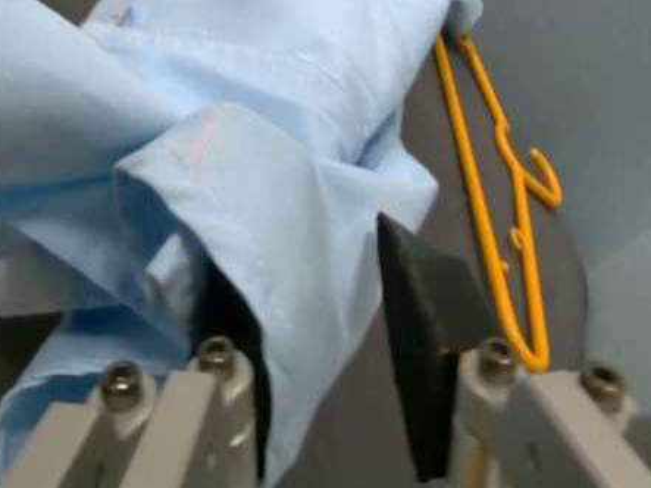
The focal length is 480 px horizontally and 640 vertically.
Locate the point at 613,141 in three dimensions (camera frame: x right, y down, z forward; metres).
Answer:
(0.349, -0.092, 0.605)

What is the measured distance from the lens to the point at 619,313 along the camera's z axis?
58.0cm

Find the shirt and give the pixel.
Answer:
[224,94]

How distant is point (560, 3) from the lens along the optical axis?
597mm

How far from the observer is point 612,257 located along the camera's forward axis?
0.635 meters

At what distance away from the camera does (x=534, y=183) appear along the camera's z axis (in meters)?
0.544

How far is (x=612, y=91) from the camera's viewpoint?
0.593 metres

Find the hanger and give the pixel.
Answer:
[494, 200]

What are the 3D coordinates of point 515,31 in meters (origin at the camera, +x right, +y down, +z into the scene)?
(0.241, -0.203, 0.632)

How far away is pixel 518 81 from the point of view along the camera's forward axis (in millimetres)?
645

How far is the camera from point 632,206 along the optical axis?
0.611m

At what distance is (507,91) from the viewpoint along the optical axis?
2.148 ft
